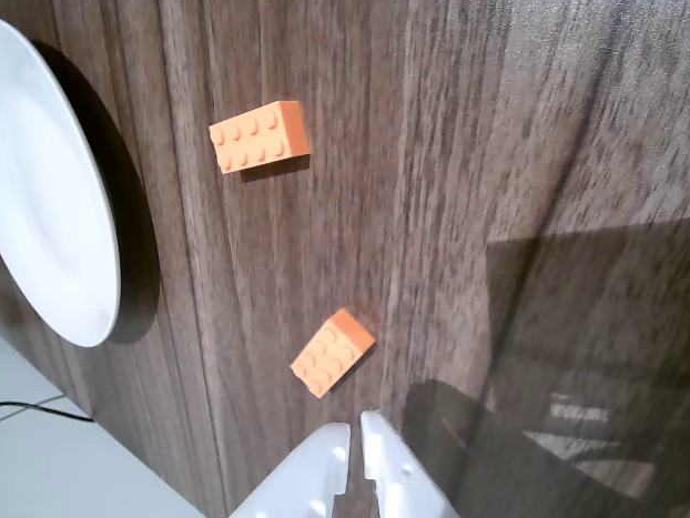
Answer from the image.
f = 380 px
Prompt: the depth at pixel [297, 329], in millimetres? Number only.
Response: 155

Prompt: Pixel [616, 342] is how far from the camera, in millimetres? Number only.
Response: 97

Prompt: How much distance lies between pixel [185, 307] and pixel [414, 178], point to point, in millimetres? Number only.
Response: 142

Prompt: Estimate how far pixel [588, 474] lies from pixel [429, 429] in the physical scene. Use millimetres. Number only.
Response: 45

